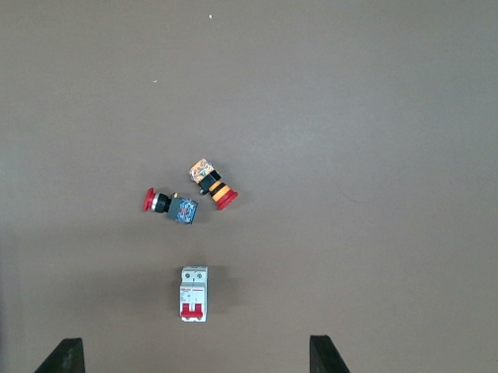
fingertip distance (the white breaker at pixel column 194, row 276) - 0.404 m
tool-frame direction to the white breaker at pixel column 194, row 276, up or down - down
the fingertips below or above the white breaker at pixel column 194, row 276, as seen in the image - below
